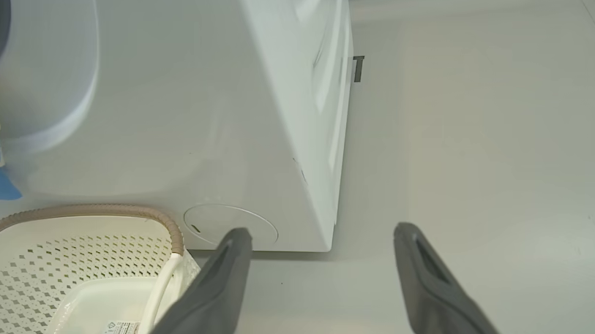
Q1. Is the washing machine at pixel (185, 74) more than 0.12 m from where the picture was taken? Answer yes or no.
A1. yes

